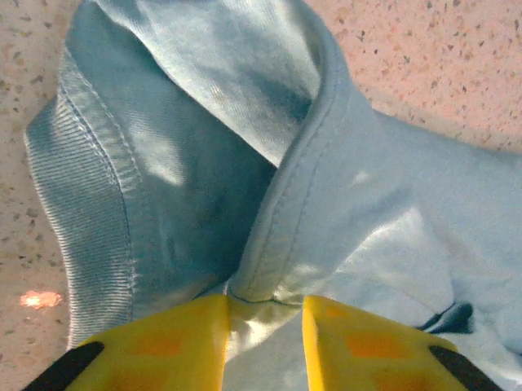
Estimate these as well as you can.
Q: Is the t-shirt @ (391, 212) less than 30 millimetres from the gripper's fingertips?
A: No
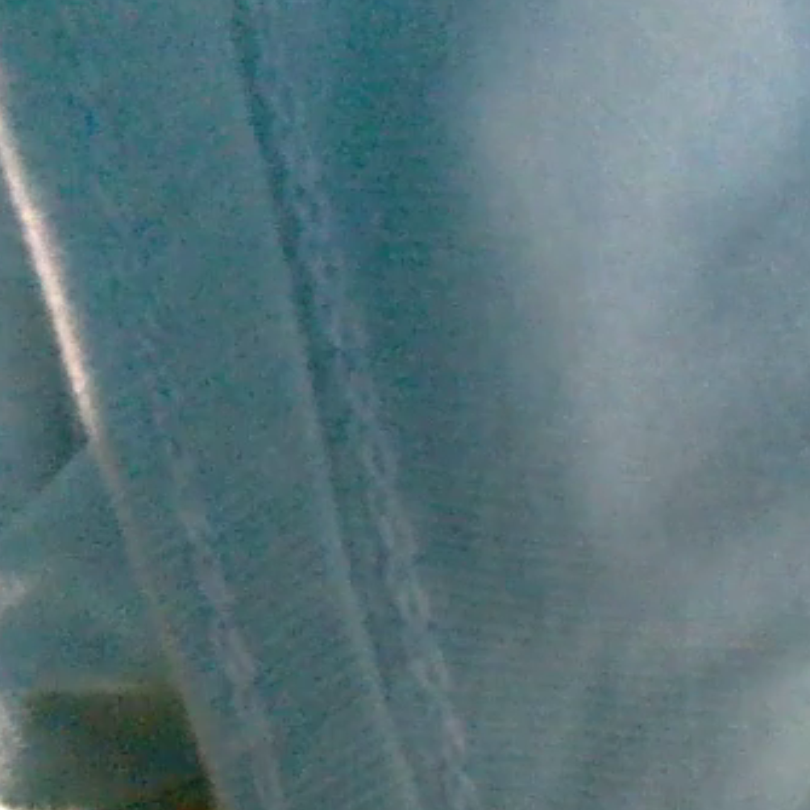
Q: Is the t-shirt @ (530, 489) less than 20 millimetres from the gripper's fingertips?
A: No
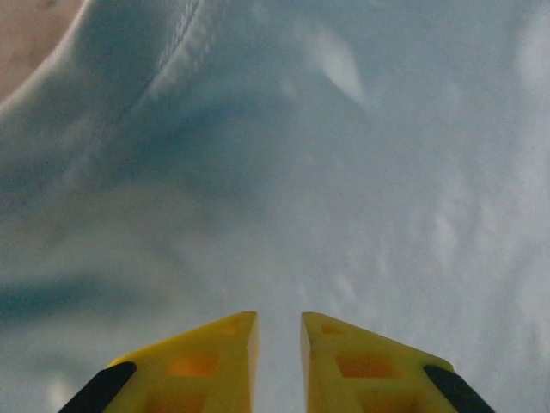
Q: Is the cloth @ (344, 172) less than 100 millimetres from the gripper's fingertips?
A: Yes
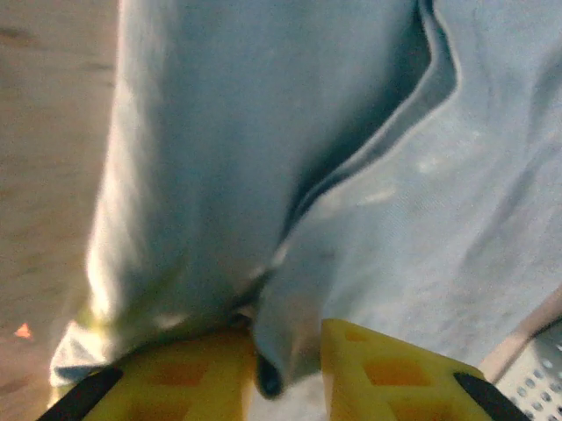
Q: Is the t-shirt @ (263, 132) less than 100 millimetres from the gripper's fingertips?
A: Yes
